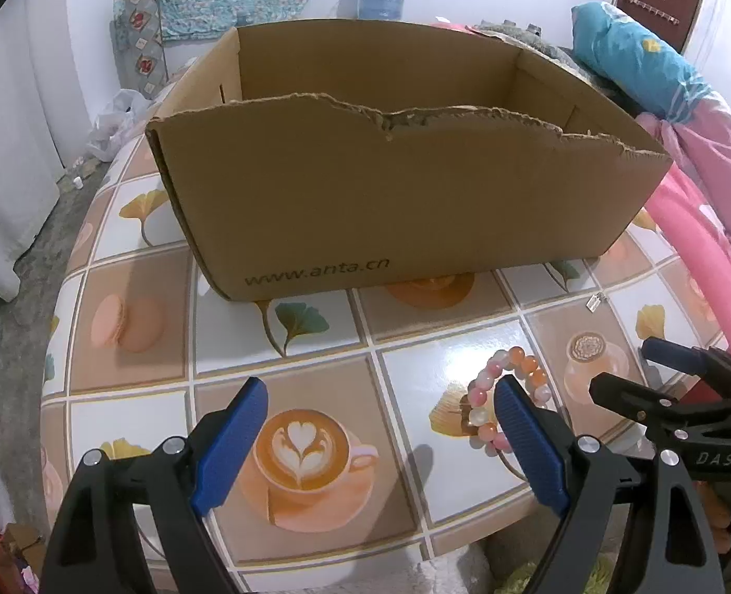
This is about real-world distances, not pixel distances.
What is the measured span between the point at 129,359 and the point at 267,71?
0.862ft

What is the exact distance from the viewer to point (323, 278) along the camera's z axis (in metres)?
0.168

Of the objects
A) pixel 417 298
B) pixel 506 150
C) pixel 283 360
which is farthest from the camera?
pixel 417 298

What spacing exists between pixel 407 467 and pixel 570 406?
0.103 m

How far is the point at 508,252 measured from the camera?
186mm

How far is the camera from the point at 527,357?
0.529 ft

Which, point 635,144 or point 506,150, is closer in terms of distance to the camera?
point 506,150

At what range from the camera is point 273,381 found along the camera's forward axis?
15.0 cm

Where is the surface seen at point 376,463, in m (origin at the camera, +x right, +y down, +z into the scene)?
(0.004, 0.076, 0.133)

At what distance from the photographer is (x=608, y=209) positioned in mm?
164

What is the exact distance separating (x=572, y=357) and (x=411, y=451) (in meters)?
0.119

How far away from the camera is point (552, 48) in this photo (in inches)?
18.04

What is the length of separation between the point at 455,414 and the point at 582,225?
0.149 metres

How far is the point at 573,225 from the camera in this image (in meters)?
0.173

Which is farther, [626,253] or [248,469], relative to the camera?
[626,253]

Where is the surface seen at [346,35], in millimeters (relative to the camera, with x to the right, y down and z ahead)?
(-21, -239, 221)

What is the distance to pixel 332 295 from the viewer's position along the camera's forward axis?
0.591 feet

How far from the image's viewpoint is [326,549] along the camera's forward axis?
10.9cm

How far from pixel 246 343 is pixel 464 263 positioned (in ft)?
0.433

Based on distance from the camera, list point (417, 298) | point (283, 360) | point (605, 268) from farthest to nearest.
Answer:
point (605, 268) > point (417, 298) > point (283, 360)

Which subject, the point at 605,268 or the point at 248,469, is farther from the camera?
the point at 605,268

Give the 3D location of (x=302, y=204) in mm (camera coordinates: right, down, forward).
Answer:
(-25, -37, 121)

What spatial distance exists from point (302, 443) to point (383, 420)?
0.040 meters
